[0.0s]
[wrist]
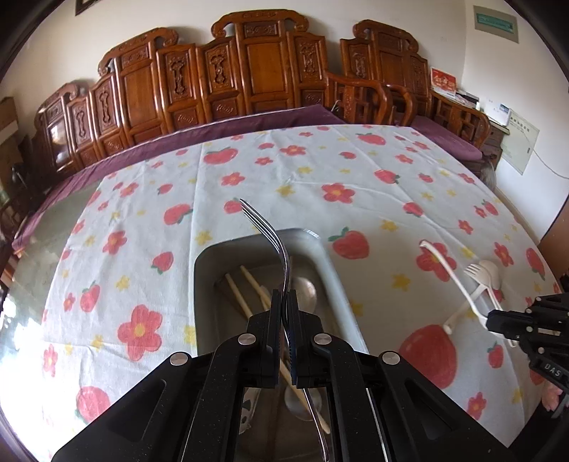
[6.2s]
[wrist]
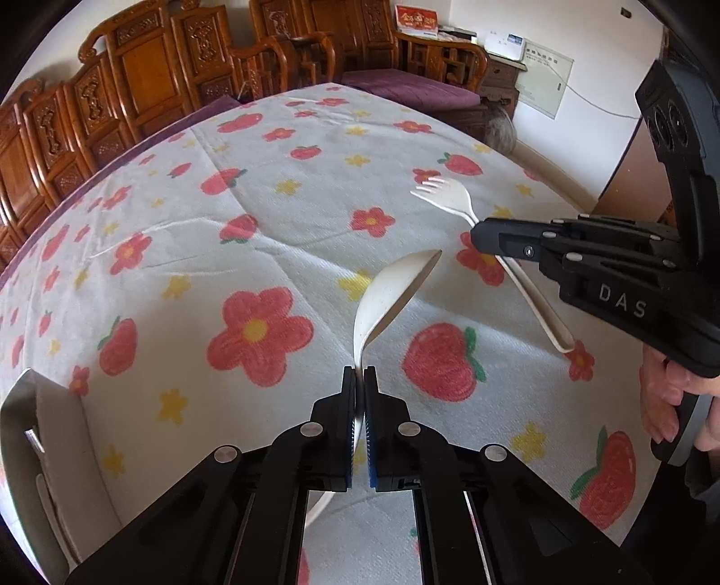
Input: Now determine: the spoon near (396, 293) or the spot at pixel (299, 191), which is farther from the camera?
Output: The spot at pixel (299, 191)
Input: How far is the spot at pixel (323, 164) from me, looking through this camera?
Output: 26.2 cm
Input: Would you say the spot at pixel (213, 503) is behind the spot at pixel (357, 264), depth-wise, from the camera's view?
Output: No
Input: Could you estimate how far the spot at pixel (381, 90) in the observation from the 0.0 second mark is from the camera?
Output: 57.8 cm
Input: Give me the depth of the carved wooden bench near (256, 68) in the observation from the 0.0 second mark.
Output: 87.0 cm
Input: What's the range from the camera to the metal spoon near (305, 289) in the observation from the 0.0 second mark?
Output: 22.2 cm
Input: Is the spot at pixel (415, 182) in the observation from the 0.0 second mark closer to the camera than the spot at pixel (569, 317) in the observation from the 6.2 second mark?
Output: No
